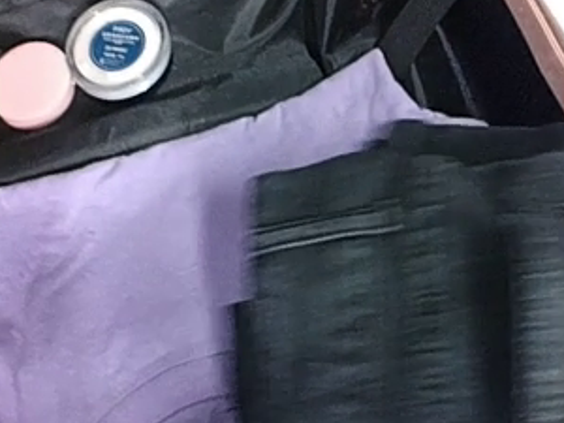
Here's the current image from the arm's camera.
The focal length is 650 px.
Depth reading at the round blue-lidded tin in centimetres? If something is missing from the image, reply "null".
36.8 centimetres
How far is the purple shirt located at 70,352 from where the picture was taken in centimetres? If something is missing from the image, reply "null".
31.0 centimetres
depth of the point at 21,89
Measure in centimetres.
36.6 centimetres
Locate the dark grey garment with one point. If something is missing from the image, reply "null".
559,371
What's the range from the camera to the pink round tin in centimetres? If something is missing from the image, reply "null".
36.7 centimetres
